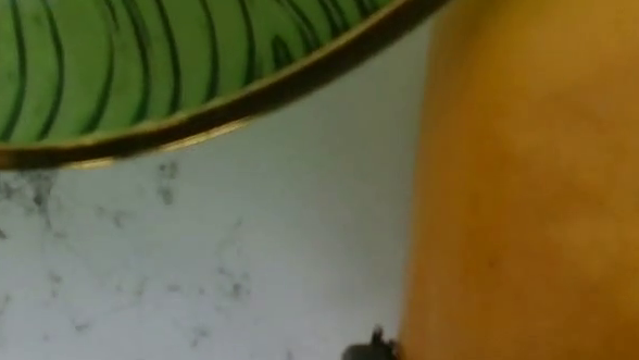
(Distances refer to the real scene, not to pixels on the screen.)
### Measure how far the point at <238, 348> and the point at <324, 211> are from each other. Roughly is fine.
27 mm

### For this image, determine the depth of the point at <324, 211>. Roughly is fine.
148 mm

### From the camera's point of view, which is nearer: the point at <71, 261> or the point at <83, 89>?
The point at <83, 89>

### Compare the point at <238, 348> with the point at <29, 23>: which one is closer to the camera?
The point at <29, 23>

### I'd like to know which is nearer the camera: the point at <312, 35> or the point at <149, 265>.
The point at <312, 35>

